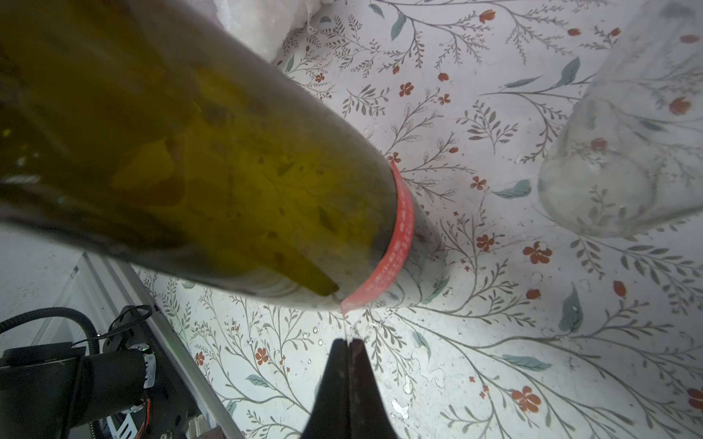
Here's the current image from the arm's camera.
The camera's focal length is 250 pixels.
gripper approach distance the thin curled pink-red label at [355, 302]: 1.8 centimeters
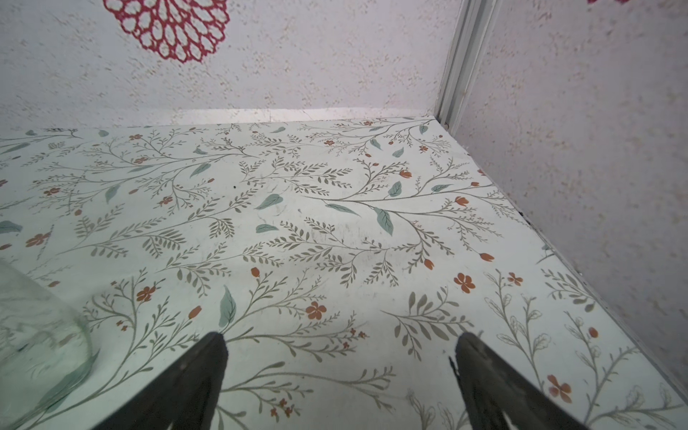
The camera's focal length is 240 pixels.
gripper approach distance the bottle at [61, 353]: 4.1 centimeters
